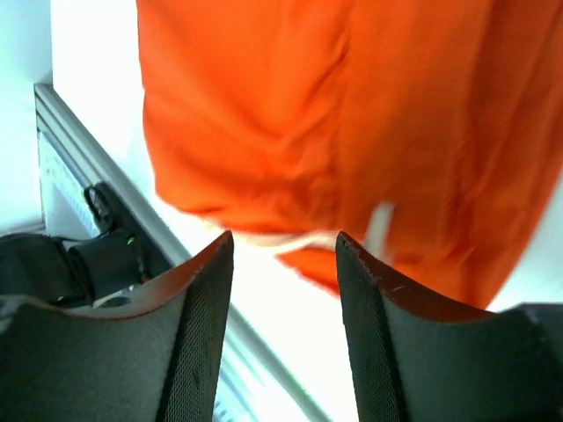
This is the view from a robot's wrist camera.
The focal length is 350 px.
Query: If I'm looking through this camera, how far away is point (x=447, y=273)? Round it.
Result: about 6 inches
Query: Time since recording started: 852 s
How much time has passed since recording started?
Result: 852 seconds have passed since recording started.
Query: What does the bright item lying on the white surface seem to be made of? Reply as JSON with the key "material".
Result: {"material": "fabric"}
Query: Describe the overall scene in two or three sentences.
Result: A bright orange-red piece of fabric, possibly a garment, lies on a white surface. Two dark gripper fingers reach in from the bottom of the view. At the left there is a dark bar along the edge of the white surface and a black object that is hard to identify.
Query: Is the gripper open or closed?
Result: It is open.
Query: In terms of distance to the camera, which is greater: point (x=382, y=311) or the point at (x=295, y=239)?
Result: the point at (x=295, y=239)
